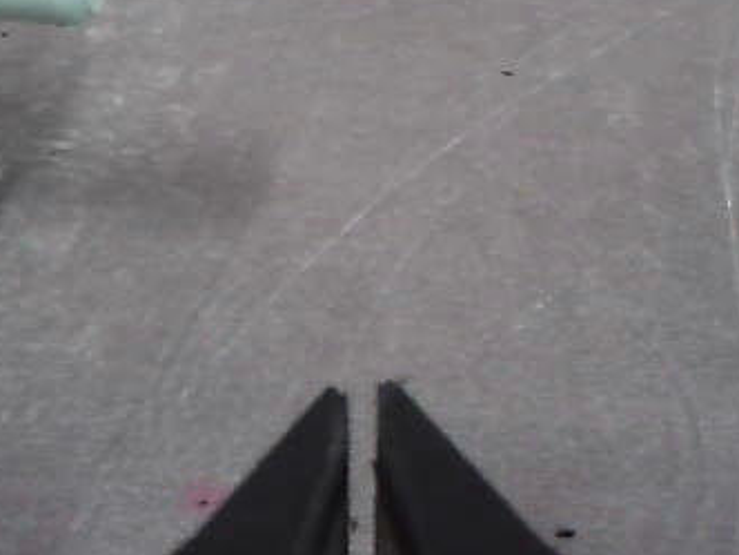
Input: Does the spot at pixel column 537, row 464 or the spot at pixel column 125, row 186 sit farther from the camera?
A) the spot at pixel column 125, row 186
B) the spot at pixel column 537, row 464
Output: A) the spot at pixel column 125, row 186
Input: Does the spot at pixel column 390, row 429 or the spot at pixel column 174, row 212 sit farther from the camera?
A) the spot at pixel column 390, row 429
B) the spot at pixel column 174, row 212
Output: B) the spot at pixel column 174, row 212
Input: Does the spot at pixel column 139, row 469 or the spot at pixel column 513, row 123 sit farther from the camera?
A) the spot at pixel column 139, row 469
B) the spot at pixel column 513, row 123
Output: B) the spot at pixel column 513, row 123
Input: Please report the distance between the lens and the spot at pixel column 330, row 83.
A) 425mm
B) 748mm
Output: A) 425mm
